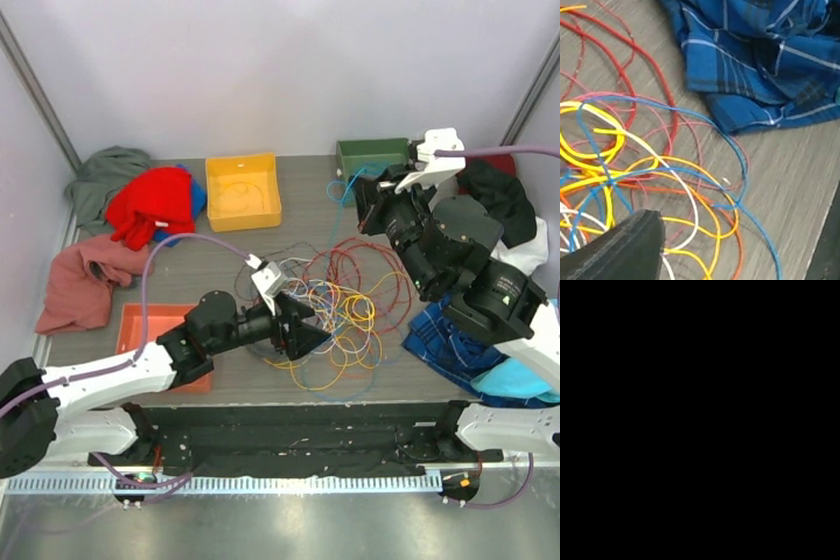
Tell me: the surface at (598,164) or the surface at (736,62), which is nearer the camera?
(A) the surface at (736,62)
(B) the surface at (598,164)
(B) the surface at (598,164)
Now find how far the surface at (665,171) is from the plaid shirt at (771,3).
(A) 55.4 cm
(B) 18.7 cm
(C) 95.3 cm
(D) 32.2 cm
(B) 18.7 cm
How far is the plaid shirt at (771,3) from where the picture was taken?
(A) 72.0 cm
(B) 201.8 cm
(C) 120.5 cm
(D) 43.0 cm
(D) 43.0 cm
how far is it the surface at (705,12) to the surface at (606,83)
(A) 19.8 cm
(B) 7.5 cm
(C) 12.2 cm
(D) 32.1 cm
(C) 12.2 cm
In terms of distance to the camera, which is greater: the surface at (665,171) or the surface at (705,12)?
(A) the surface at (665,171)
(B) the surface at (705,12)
(B) the surface at (705,12)
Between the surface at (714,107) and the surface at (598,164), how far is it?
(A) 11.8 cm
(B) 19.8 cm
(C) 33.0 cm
(A) 11.8 cm
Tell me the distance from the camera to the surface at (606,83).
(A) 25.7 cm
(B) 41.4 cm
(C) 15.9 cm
(B) 41.4 cm
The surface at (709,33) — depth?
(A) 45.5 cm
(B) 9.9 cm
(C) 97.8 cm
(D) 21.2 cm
(A) 45.5 cm
